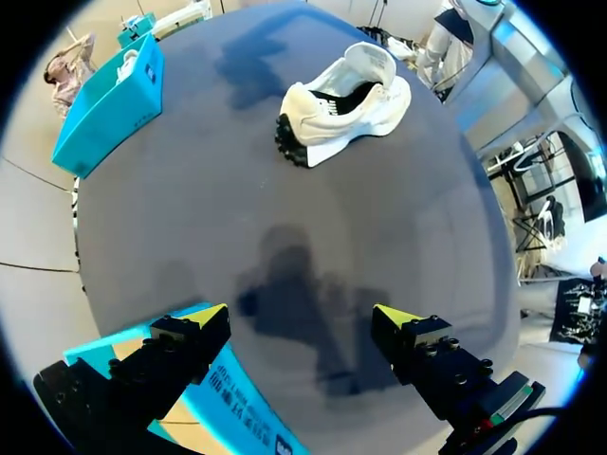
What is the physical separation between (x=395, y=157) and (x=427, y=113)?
18.9 centimetres

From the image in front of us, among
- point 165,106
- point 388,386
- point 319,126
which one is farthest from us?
point 165,106

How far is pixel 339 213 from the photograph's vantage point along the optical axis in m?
0.283

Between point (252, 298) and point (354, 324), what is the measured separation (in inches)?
5.84

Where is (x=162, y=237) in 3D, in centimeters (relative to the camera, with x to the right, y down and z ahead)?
(-22.3, 0.9, 26.6)

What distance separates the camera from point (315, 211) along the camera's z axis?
282mm

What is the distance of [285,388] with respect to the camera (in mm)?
238

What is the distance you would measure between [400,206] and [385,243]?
0.220 feet

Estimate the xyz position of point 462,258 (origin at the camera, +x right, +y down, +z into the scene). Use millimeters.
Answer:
(297, 49, 282)

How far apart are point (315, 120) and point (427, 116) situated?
0.320 meters

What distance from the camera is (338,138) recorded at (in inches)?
10.27

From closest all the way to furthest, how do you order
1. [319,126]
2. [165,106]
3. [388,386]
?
[319,126] < [388,386] < [165,106]

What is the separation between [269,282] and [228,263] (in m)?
0.064

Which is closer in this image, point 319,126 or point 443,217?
point 319,126

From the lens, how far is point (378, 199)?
289mm

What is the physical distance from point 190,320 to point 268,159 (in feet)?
0.878

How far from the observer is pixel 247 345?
0.247m

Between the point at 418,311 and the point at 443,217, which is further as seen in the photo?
the point at 443,217

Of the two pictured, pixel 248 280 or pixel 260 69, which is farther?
pixel 260 69

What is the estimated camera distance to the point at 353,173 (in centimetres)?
29.4

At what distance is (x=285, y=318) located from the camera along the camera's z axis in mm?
256

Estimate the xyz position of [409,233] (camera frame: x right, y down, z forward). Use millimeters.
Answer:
(168, 3, 283)

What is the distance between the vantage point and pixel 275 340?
0.823 feet
